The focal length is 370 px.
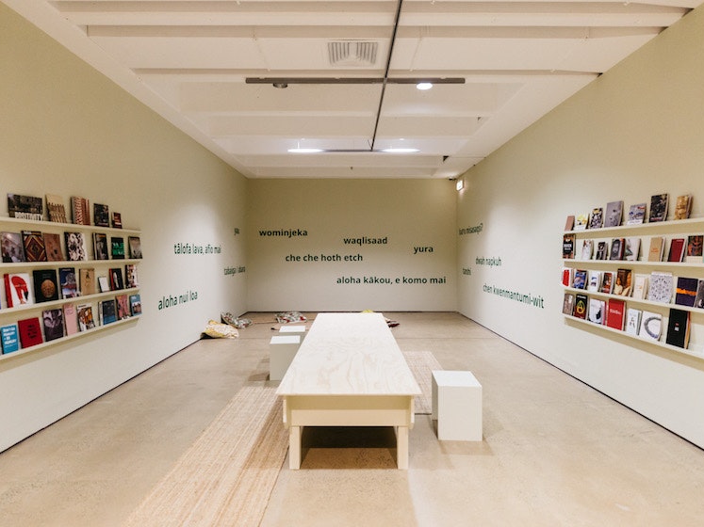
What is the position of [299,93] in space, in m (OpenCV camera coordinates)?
(-0.63, -2.03, 4.38)

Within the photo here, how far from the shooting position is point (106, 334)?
3.64 m

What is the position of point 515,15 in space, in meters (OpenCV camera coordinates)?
(1.21, -1.83, 2.71)

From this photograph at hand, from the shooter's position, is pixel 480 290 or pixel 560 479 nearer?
pixel 560 479

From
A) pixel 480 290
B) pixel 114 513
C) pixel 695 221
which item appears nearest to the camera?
pixel 114 513

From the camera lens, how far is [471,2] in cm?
267

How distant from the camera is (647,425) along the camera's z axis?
9.68ft

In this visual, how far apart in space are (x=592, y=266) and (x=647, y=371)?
112 centimetres

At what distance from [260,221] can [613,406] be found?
7289 mm

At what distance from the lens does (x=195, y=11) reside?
8.78 feet

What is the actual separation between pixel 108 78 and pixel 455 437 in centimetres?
461

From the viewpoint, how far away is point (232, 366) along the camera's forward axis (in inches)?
178

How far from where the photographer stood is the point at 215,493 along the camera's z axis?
2.11m

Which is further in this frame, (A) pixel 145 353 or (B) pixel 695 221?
(A) pixel 145 353

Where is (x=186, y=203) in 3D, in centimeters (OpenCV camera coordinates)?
(-240, -87, 532)

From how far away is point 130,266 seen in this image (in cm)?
400

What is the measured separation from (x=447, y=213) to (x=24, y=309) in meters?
7.69

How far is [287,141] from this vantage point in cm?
623

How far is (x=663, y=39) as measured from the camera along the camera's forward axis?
2.90m

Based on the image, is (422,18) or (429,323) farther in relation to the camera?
(429,323)

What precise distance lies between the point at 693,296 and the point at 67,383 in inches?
196

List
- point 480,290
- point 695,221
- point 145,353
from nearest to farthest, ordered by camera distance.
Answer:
point 695,221
point 145,353
point 480,290

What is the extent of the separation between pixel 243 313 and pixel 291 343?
4.66m
